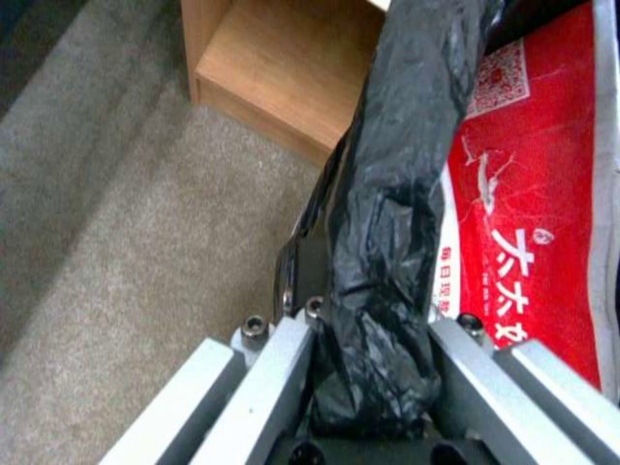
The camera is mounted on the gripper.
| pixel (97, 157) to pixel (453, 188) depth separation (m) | 0.31 |
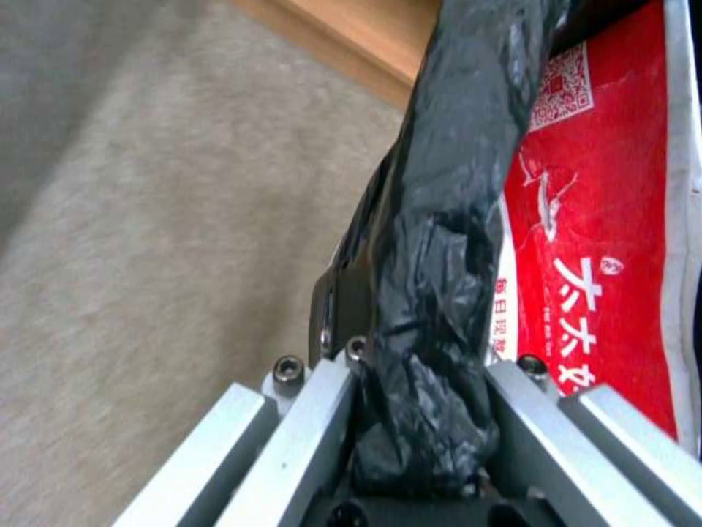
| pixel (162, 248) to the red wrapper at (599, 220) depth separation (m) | 0.30 |
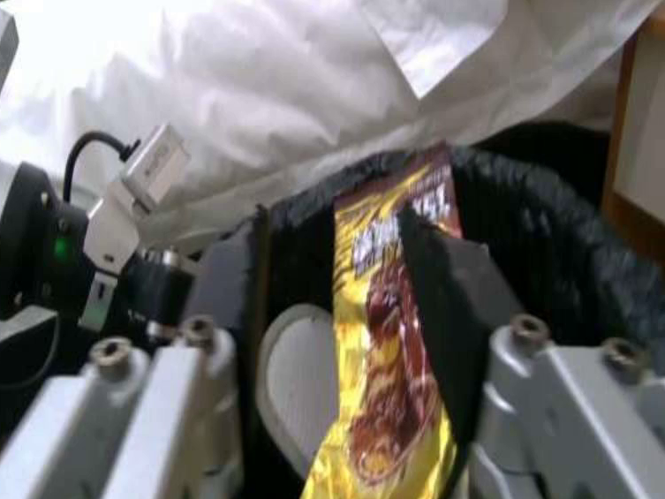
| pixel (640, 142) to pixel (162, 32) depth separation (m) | 0.08 |
